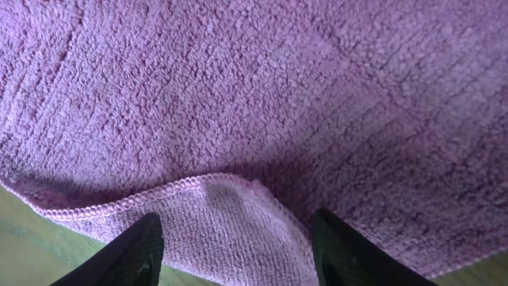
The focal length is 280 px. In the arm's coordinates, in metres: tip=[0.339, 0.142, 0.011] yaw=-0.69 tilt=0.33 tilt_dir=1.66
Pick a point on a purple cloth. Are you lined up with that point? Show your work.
Purple cloth: pixel (316, 86)
Spot straight below the gripper: (243, 205)
Gap right in the image ≈ 0.026 m
Gap up in the image ≈ 0.050 m
Image right, in the arm's axes = (cos(yaw), sin(yaw)) = (cos(-0.69), sin(-0.69)) = (0.771, -0.637)
Image up, in the arm's axes = (-sin(yaw), cos(yaw)) = (0.637, 0.771)
Move = gap right * image right + gap up * image up = 0.026 * (0.771, -0.637) + 0.050 * (0.637, 0.771) = (0.052, 0.022) m
Goal = tip + move = (0.339, 0.142) + (0.052, 0.022) = (0.391, 0.164) m
Length of the move = sqrt(0.052^2 + 0.022^2) = 0.056 m
Lined up (within 0.02 m)? 0.056 >= 0.02, so no
